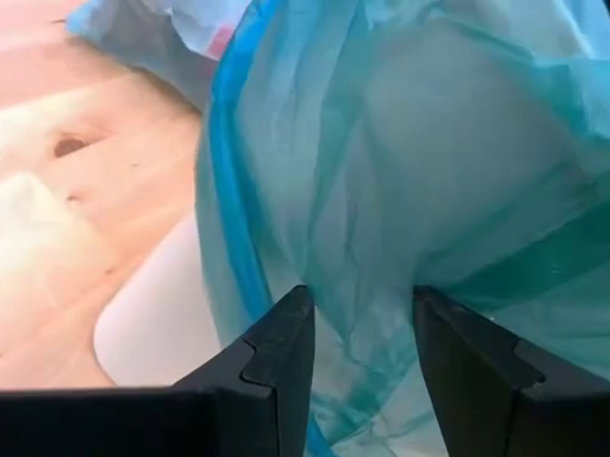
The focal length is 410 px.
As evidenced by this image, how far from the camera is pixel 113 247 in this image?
302 mm

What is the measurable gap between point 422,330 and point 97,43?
37.9 centimetres

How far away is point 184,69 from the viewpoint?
372mm

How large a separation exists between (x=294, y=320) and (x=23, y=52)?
35.1 cm

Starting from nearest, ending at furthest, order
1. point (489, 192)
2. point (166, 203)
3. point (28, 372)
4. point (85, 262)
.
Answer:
1. point (489, 192)
2. point (28, 372)
3. point (85, 262)
4. point (166, 203)

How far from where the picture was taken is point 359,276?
11.6 cm

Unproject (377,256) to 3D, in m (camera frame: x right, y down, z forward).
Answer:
(0.020, 0.008, 0.115)

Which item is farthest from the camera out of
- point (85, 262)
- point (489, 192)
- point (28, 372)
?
point (85, 262)

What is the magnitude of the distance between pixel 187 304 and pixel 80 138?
0.149m

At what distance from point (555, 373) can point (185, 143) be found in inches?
14.64

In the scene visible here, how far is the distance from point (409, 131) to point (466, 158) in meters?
0.016

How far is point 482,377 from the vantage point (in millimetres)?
66

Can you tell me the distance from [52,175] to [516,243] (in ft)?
0.990

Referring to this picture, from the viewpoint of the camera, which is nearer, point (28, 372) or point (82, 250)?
point (28, 372)

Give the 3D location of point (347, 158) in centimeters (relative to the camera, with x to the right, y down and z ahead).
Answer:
(1.2, -1.9, 11.3)

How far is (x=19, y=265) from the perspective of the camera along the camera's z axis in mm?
259

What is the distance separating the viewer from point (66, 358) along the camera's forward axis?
25.4cm

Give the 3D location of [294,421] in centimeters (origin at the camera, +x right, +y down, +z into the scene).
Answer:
(-0.2, 3.6, 7.6)

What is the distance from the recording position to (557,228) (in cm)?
9.9

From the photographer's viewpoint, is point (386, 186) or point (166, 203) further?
point (166, 203)

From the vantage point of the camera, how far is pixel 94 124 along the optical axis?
1.096 feet

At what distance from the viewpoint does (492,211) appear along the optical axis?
0.338ft

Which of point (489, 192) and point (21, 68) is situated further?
point (21, 68)
